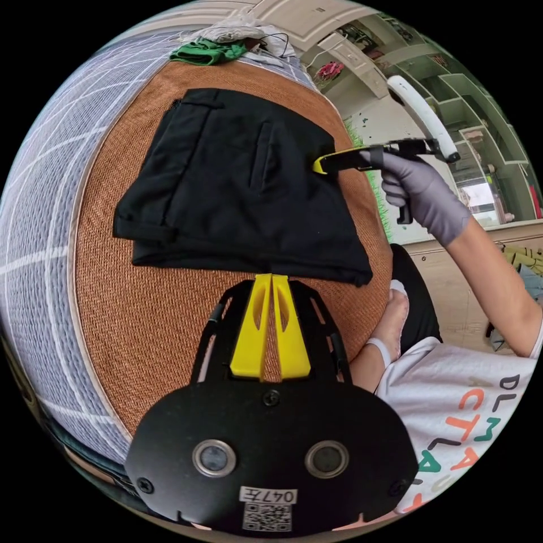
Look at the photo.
The surface at (388, 287) appears at a camera distance of 455mm.
Given the surface at (373, 328) and the surface at (179, 240), the farther one from the lens is the surface at (373, 328).
The segment joining the surface at (403, 310) and the surface at (244, 348) has a length of 534mm.
The surface at (179, 306) is more remote from the camera than the surface at (244, 348) by 110mm.
The z-distance from the camera to the surface at (403, 310) is 390mm.
Along the camera's viewing axis, the surface at (343, 318) is 324mm out.
